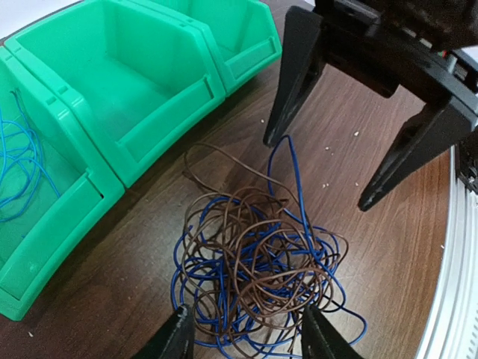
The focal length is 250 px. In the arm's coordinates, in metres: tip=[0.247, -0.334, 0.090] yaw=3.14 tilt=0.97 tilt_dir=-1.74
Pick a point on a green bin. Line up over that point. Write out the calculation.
Green bin: pixel (137, 86)
Where the gripper would land: (222, 317)
Error right in the picture ≈ -0.101 m
Error up in the picture ≈ 0.204 m
Picture right, in the arm's axes = (cos(yaw), sin(yaw)) = (cos(3.14), sin(3.14)) = (-1.000, 0.002)
Picture up, in the arm's axes = (-sin(yaw), cos(yaw)) = (-0.002, -1.000)
Move = error right × picture right + error up × picture up = -0.101 × (-1.000, 0.002) + 0.204 × (-0.002, -1.000) = (0.101, -0.204) m
New position = tip + move = (0.247, -0.334) + (0.101, -0.204) = (0.348, -0.538) m
Distance to move = √(0.101² + (-0.204)²) = 0.228 m
Lined up already (within 0.02 m)? 0.228 ≥ 0.02, so no
